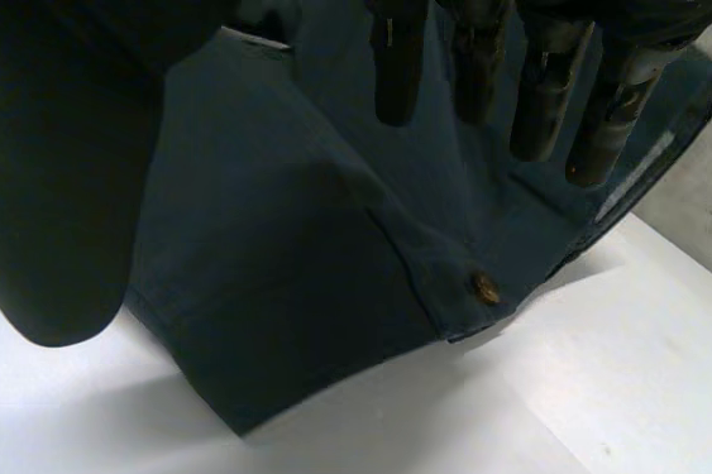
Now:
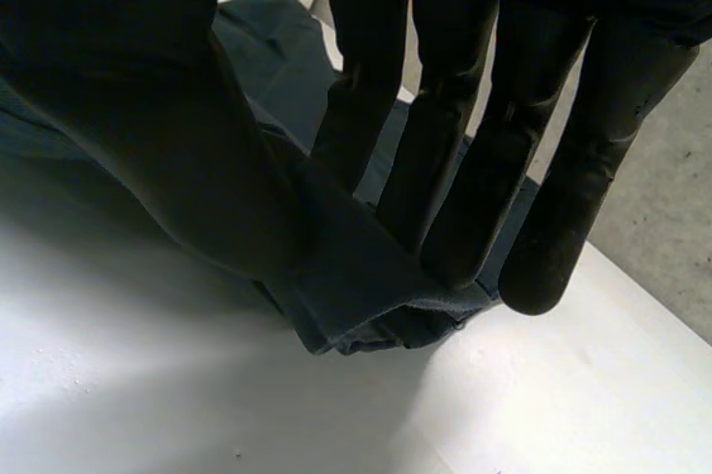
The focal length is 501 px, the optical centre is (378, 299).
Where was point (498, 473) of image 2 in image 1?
[606, 449]
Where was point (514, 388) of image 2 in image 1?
[609, 371]
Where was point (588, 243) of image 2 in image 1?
[660, 235]
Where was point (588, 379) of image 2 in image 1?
[679, 366]
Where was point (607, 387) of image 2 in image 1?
[699, 374]
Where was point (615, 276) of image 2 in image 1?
[691, 267]
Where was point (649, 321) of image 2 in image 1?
out of view
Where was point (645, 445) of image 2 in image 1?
out of view
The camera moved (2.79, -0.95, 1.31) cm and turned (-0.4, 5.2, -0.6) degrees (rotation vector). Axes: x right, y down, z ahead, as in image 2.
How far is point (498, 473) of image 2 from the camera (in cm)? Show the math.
Match in image 1: (606, 449)
Lens distortion: small
Corrected for the turn = (606, 449) rotated by (0.4, -5.2, 0.6) degrees = (551, 442)
Parallax in x = 551 - 498 = 53 px
Pixels from centre = 551 - 378 = 173 px
Depth = (focal length × move right - pixels from centre × move ahead) / parallax = (501 × 2.79 - 173 × 1.31) / 53 = (1397.79 - 226.63) / 53 = 1171.16 / 53 = 22.1 cm
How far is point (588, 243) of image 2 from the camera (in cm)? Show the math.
Match in image 1: (660, 235)
Lens distortion: small
Corrected for the turn = (660, 235) rotated by (0.4, -5.2, 0.6) degrees = (604, 237)
Parallax in x = 604 - 588 = 16 px
Pixels from centre = 604 - 378 = 226 px
Depth = (focal length × move right - pixels from centre × move ahead) / parallax = (501 × 2.79 - 226 × 1.31) / 16 = (1397.79 - 296.06) / 16 = 1101.73 / 16 = 68.9 cm
